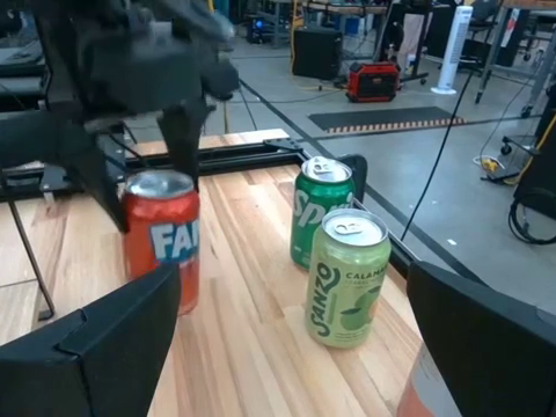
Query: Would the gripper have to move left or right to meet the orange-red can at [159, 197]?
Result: left
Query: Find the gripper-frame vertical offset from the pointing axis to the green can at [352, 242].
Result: 72 mm down
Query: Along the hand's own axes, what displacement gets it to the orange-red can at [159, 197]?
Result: 90 mm left, 35 mm down, 173 mm forward
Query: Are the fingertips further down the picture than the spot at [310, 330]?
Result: no
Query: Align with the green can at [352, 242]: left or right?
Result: right
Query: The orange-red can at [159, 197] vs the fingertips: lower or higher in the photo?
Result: higher
